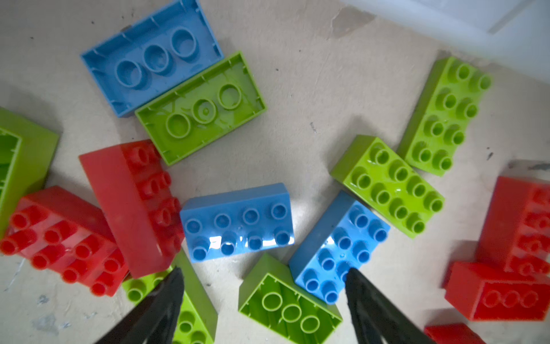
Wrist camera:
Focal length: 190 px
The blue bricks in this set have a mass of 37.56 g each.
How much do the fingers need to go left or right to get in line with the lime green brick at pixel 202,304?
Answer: left 1.6 in
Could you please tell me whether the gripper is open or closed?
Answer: The gripper appears to be open.
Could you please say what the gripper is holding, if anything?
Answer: The gripper does not appear to be holding anything.
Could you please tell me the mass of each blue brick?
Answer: 37.56 g each
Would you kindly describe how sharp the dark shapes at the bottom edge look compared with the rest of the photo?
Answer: The dark shapes at the bottom edge look blurry, while most of the rest is fairly clear.
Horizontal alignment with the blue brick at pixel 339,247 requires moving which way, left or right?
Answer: right
